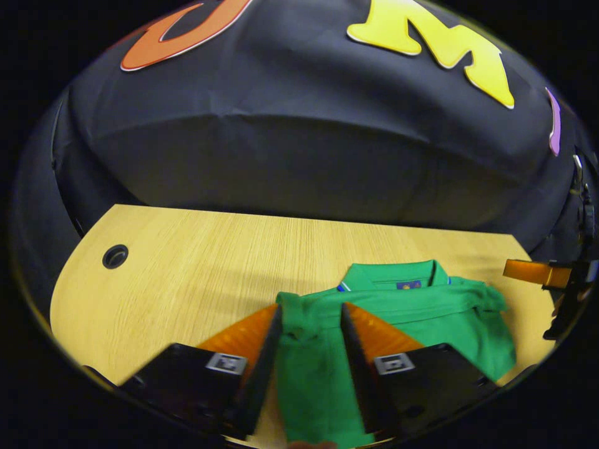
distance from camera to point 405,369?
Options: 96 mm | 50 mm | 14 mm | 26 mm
50 mm
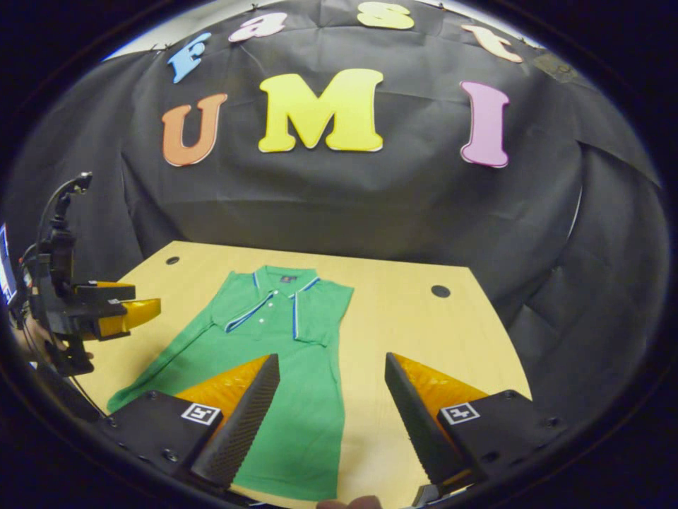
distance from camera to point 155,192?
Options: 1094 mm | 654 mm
654 mm
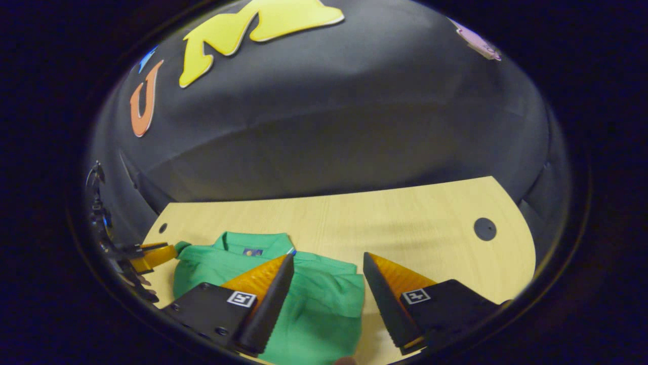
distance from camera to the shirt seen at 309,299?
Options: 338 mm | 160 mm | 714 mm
160 mm
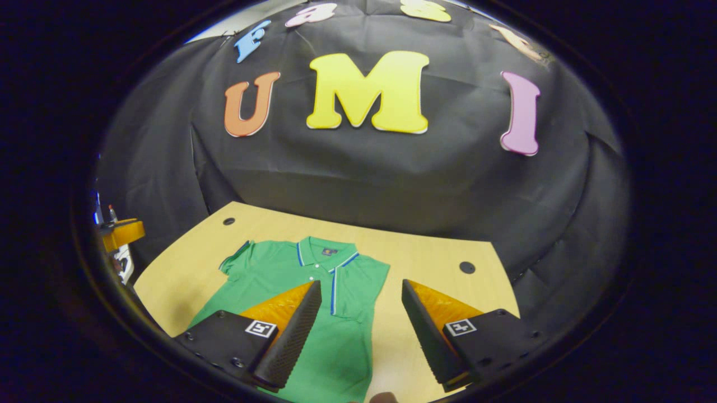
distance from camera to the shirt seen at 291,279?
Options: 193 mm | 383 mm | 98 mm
383 mm
